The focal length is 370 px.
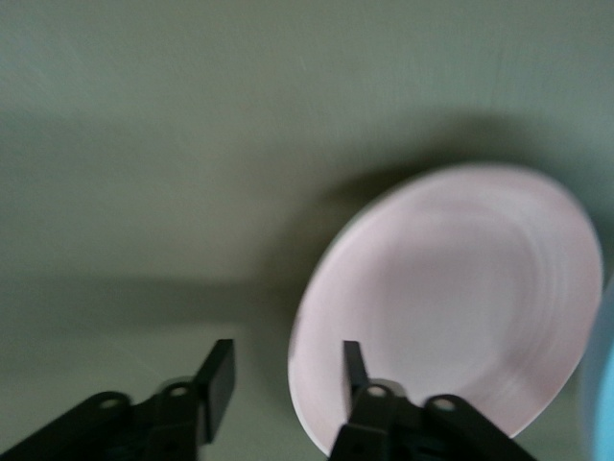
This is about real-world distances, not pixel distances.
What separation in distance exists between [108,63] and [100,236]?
84mm

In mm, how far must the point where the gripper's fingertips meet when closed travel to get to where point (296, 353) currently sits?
22

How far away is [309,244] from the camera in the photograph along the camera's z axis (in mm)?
212

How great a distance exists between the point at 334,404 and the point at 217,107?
0.173 m

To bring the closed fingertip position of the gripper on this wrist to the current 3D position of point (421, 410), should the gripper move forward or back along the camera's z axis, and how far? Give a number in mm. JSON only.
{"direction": "back", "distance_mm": 52}

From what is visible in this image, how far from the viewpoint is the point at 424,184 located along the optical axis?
181mm

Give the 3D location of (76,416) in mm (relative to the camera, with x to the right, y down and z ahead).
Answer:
(-65, 50, 102)

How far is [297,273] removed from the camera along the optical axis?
0.709 feet

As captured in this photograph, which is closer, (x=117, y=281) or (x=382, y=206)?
(x=382, y=206)

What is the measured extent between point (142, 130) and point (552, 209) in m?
0.214

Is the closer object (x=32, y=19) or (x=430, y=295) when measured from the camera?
(x=32, y=19)

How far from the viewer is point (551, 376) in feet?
0.737

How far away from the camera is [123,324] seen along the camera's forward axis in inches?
8.18

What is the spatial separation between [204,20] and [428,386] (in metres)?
0.241

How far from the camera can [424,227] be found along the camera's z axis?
0.666ft

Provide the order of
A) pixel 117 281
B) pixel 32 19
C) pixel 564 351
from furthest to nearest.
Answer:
1. pixel 564 351
2. pixel 117 281
3. pixel 32 19

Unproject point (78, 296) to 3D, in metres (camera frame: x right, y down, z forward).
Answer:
(-0.125, 0.033, 0.199)

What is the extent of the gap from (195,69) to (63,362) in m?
0.176

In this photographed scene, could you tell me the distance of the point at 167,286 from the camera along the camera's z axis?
20.6 cm

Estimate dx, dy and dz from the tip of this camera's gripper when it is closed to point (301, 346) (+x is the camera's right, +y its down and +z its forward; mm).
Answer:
(6, -5, 26)

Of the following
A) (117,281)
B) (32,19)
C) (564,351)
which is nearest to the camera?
(32,19)

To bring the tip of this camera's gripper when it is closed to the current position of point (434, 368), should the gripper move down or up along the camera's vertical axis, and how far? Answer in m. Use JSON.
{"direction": "down", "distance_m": 0.022}

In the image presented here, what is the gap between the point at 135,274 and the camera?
201 mm

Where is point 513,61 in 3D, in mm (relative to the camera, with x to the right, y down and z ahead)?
(111, -94, 201)

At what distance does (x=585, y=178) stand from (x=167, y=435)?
260 millimetres

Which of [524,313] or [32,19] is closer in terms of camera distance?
[32,19]

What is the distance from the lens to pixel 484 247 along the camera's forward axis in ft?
0.700
